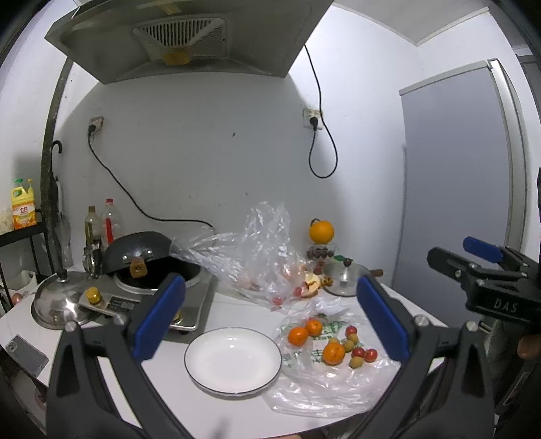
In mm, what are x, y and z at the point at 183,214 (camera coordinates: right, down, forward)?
(-339, -12, 774)

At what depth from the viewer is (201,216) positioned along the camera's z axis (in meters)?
0.79

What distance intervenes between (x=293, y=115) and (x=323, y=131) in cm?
14.9

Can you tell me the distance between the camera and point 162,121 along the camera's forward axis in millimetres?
703

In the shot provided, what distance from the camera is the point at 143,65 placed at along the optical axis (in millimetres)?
591

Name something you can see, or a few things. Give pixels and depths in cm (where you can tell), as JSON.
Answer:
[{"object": "desk", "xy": [237, 415]}, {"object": "white plate", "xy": [233, 358], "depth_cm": 32.9}]

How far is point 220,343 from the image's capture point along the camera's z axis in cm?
36.2

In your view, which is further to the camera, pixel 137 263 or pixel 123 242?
pixel 123 242

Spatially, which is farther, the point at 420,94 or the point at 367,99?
the point at 367,99

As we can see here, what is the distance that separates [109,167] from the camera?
26.71 inches

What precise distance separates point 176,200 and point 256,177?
0.33 metres

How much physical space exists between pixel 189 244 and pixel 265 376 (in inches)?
17.22

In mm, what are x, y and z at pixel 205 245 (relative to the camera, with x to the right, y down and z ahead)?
(-204, 87, 638)

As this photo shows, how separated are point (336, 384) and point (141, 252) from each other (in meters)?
0.56

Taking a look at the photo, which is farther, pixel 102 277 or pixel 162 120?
pixel 162 120

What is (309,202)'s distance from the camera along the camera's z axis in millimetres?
862

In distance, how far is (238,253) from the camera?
0.52 meters

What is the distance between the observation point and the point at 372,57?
0.82 metres
